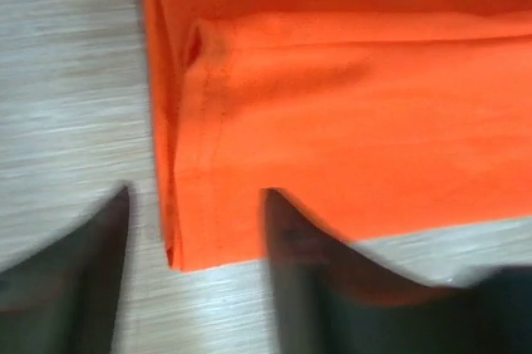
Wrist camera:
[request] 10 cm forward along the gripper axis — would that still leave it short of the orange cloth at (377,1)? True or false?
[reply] False
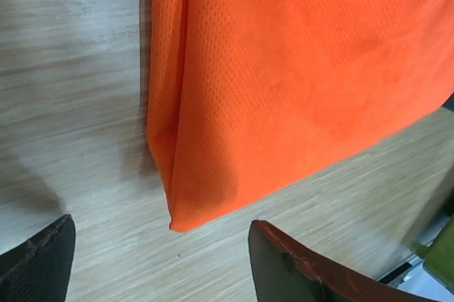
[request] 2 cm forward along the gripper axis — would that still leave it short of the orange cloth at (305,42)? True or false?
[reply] True
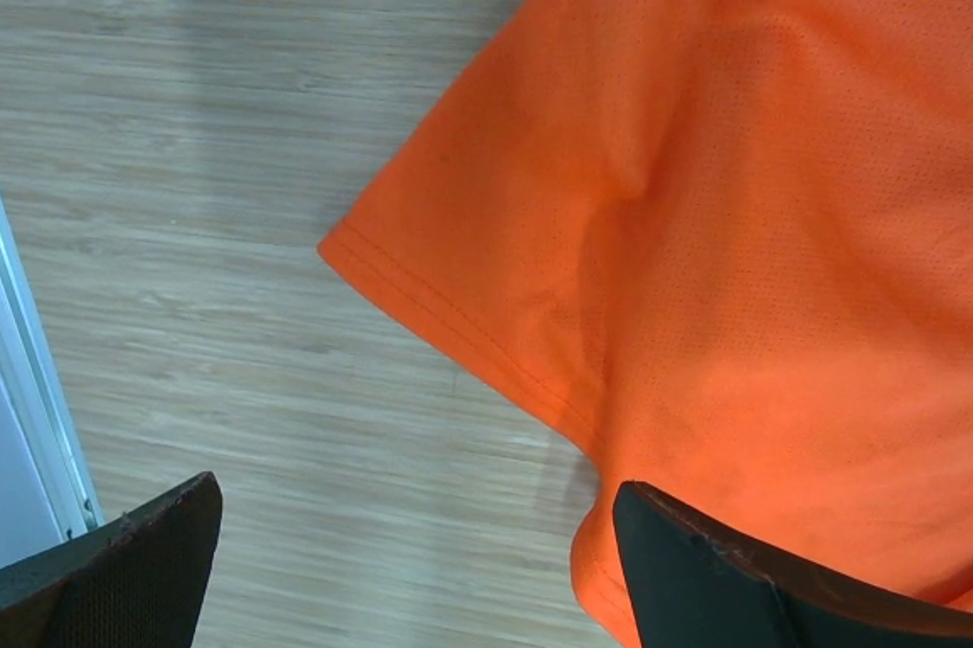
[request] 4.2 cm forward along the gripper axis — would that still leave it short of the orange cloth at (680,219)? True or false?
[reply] True
